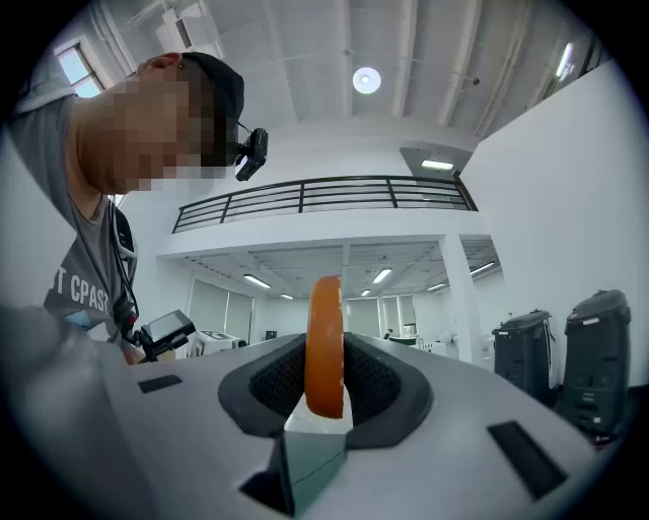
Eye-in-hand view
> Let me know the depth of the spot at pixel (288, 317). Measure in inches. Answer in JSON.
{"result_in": 267.9}
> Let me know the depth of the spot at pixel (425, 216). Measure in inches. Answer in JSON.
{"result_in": 76.2}
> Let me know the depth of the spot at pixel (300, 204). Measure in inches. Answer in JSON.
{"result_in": 93.9}
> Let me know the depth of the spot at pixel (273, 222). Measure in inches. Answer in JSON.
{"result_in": 83.1}
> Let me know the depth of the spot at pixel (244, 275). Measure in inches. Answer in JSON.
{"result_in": 126.8}
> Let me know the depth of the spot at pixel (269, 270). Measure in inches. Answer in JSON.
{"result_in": 141.7}
